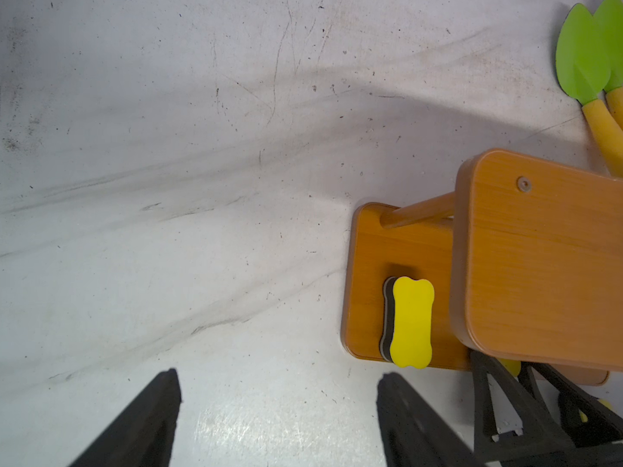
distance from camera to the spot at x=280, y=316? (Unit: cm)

Roughly 26.3 centimetres from the viewpoint.

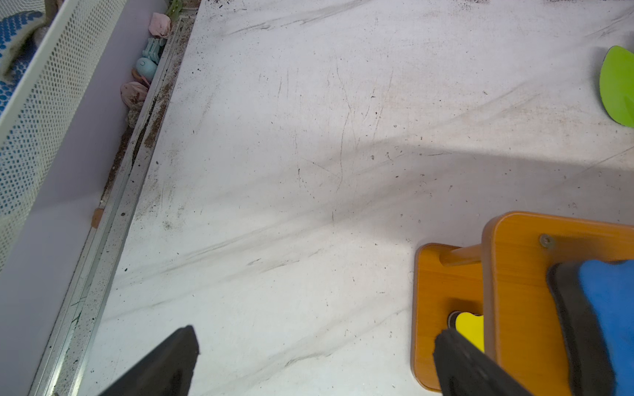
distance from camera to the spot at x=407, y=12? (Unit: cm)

Roughly 38.8 centimetres from the viewpoint.

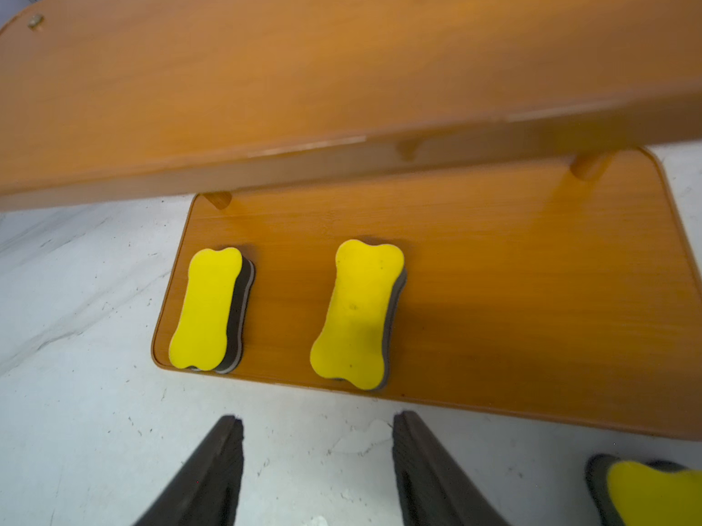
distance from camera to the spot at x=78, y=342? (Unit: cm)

Roughly 22.6 centimetres from the viewpoint.

